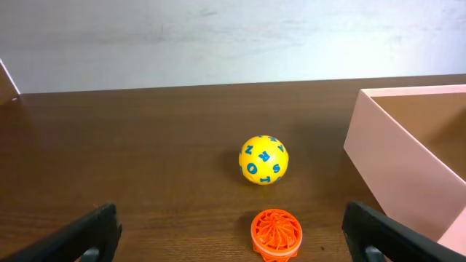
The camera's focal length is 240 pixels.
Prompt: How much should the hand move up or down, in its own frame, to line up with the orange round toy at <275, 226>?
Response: Down 126 mm

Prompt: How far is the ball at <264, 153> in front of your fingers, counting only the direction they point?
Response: 178 mm

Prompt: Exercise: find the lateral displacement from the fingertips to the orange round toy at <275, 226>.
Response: Right 44 mm

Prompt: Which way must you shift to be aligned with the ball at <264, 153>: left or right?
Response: Right

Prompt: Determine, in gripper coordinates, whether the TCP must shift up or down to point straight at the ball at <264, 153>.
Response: Down

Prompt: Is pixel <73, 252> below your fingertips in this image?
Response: Yes

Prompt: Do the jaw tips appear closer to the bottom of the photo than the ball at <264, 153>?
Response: Yes

